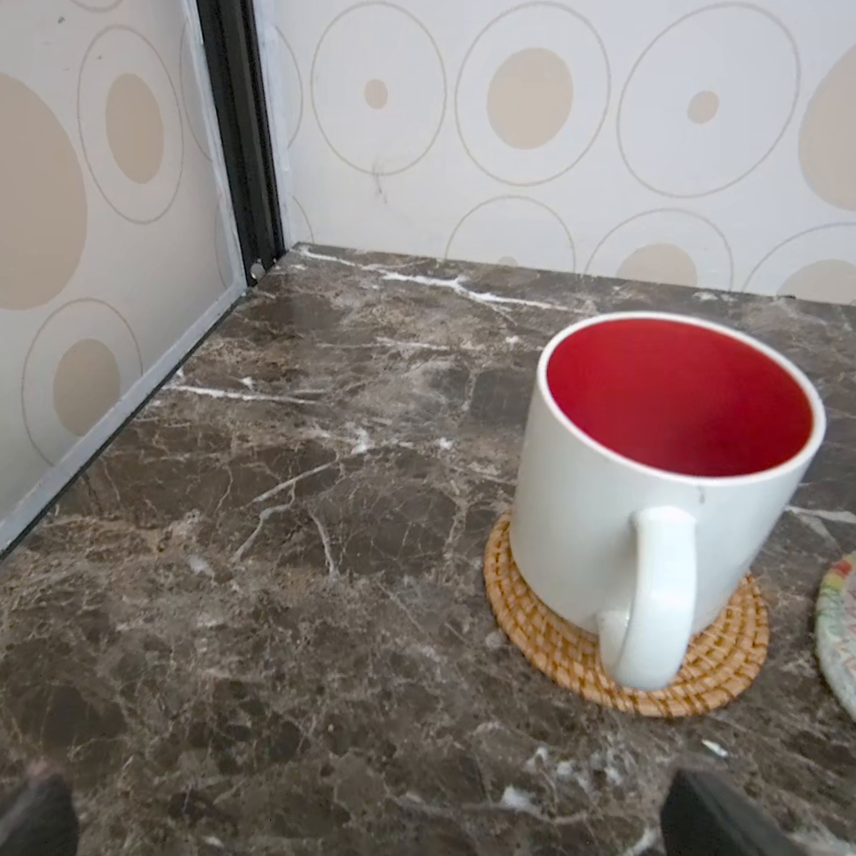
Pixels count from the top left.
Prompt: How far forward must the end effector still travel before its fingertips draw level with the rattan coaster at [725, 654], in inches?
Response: 4.0 in

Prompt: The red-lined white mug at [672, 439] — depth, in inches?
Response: 9.3 in

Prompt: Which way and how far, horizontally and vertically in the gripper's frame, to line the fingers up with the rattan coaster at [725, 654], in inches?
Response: right by 5.1 in and down by 2.5 in

